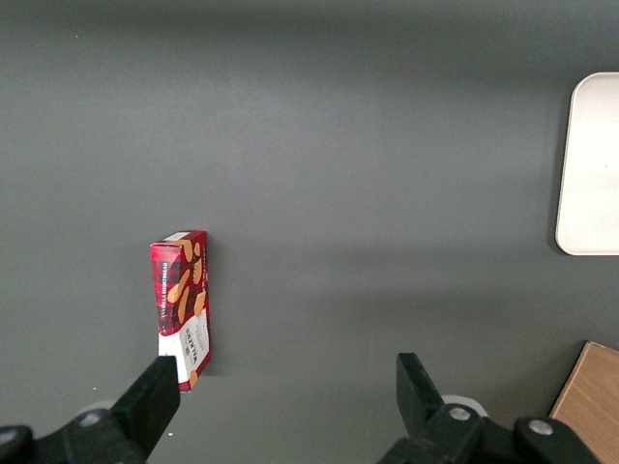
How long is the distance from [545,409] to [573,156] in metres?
0.406

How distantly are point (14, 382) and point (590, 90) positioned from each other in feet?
3.131

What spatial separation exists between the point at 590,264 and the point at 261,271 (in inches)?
19.68

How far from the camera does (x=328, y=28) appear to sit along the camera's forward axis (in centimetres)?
50.9

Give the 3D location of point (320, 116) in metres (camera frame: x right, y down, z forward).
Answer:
(0.012, -0.170, 0.527)

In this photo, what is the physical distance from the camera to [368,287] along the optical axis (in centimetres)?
56.4

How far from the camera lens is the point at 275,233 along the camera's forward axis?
1.807ft

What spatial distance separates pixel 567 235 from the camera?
55.7 cm

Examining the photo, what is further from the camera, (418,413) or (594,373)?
(594,373)

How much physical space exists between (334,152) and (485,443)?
474mm

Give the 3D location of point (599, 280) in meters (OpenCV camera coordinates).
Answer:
(0.440, 0.067, 0.572)

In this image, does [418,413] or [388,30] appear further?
[388,30]

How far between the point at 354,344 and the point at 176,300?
273mm

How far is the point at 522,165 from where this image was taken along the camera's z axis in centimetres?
54.4

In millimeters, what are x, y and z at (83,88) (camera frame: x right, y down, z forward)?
(-316, -206, 515)

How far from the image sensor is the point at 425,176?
542 mm

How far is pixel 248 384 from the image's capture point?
583 mm

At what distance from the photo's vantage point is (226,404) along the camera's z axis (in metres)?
0.587

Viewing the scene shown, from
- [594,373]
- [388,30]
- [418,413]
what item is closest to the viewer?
[418,413]

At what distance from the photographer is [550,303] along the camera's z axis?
1.880ft

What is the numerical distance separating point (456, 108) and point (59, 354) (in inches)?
27.26

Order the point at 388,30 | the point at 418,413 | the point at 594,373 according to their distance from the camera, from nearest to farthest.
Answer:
the point at 418,413
the point at 388,30
the point at 594,373
